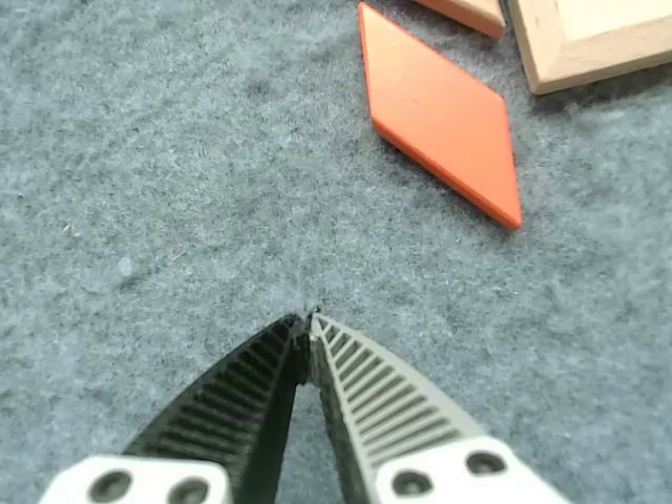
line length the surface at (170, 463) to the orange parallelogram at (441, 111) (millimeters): 102
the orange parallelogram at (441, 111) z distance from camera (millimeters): 125
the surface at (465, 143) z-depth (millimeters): 124
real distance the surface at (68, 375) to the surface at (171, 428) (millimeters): 81
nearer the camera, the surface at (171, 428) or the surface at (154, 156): surface at (171, 428)
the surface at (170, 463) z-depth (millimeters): 74
